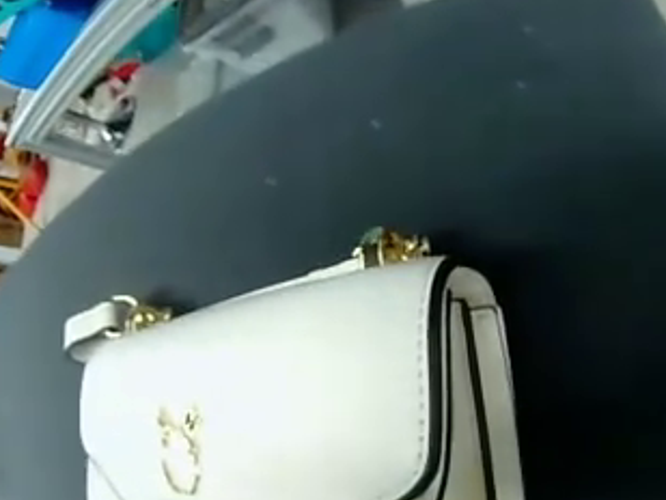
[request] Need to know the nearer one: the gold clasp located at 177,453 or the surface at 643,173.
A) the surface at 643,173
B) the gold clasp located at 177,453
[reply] A)
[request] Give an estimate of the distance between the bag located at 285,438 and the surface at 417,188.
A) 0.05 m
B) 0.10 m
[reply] B)
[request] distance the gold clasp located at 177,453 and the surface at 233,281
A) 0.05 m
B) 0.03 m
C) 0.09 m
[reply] C)
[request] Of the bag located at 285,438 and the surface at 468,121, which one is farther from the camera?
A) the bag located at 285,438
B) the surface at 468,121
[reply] B)
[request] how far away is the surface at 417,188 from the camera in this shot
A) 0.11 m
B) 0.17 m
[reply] B)
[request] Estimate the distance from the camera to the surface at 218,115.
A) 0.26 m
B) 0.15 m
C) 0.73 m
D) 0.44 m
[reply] A)
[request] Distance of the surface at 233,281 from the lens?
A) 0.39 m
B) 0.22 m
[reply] B)
